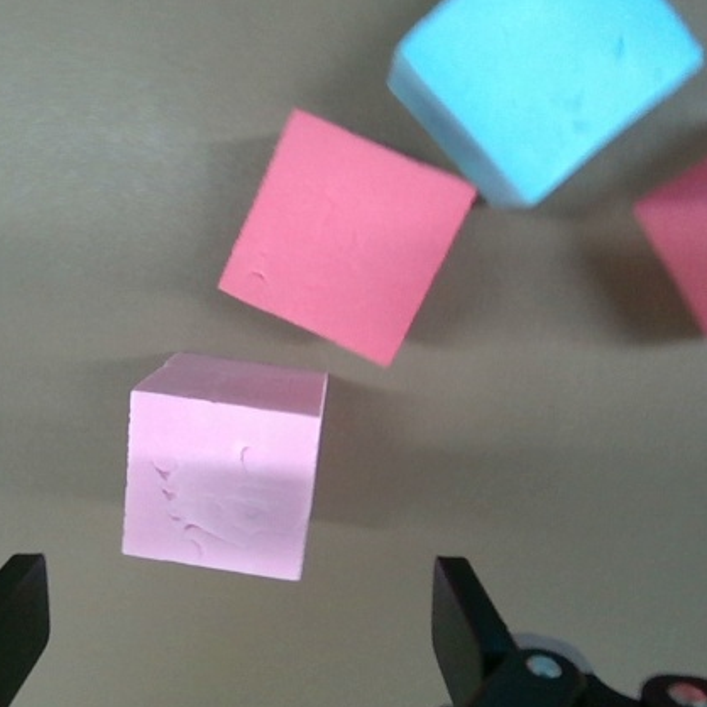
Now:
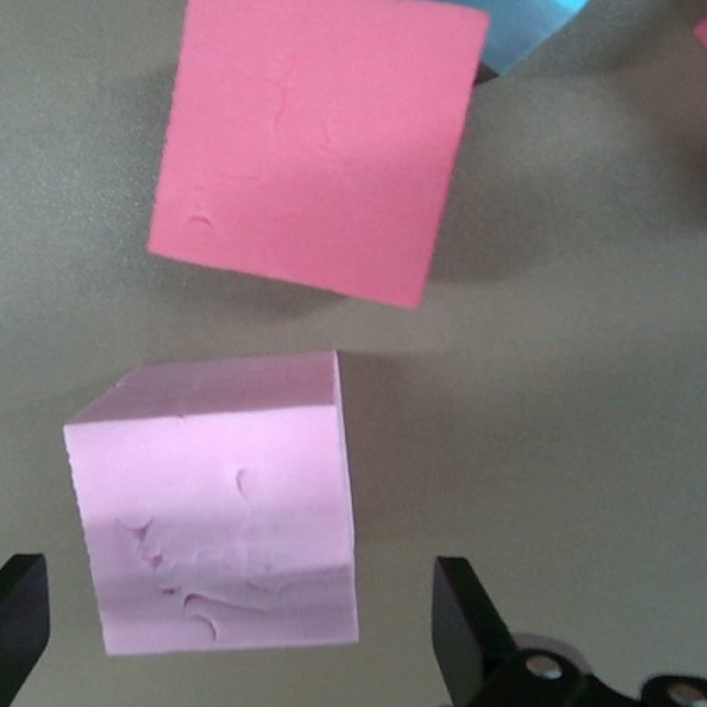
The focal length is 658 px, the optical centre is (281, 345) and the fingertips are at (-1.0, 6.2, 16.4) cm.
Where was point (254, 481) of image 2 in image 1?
[252, 456]
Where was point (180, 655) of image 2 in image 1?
[173, 564]
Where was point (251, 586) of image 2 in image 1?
[234, 527]
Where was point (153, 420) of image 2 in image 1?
[193, 400]
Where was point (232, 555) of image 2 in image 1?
[226, 503]
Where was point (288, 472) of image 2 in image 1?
[277, 455]
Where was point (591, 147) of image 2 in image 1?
[543, 270]
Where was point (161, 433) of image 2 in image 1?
[196, 410]
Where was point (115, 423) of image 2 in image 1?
[167, 396]
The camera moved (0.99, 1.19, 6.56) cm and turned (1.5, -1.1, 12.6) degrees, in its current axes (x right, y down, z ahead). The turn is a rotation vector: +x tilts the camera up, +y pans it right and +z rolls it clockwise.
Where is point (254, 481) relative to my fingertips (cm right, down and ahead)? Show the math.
In image 1: (252, 456)
Lens distortion: small
Without the rotation = (252, 456) rotated by (-1.5, 1.1, -12.6) degrees = (291, 476)
Parallax in x = 291 - 254 = 37 px
Pixels from centre = 291 - 281 = 10 px
Depth = (focal length × move right - pixels from centre × move ahead) / parallax = (658 × 0.99 - 10 × 6.56) / 37 = (651.42 - 65.6) / 37 = 585.82 / 37 = 15.8 cm
Right of the camera = (x - centre x) × depth / focal length = (254 - 281) × 15.8 / 658 = -0.6 cm
Down from the camera = (y - centre y) × depth / focal length = (481 - 345) × 15.8 / 658 = 3.3 cm
From the fingertips = (right, down, depth) - fingertips = (-0.6, 3.3, 15.8) - (-1.0, 6.2, 16.4) = (0.4, -2.9, -0.6) cm
If I closed now, would that point be between the fingertips? no
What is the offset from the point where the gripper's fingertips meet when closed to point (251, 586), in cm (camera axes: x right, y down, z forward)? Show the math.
In image 1: (234, 527)
Lens distortion: small
Without the rotation = (234, 527) rotated by (-1.5, 1.1, -12.6) degrees = (289, 550)
Parallax in x = 289 - 251 = 38 px
Pixels from centre = 289 - 281 = 8 px
Depth = (focal length × move right - pixels from centre × move ahead) / parallax = (658 × 0.99 - 8 × 6.56) / 38 = (651.42 - 52.48) / 38 = 598.94 / 38 = 15.8 cm
Right of the camera = (x - centre x) × depth / focal length = (251 - 281) × 15.8 / 658 = -0.7 cm
Down from the camera = (y - centre y) × depth / focal length = (586 - 345) × 15.8 / 658 = 5.8 cm
From the fingertips = (right, down, depth) - fingertips = (-0.7, 5.8, 15.8) - (-1.0, 6.2, 16.4) = (0.3, -0.4, -0.6) cm
If I closed now, would that point be between the fingertips? yes
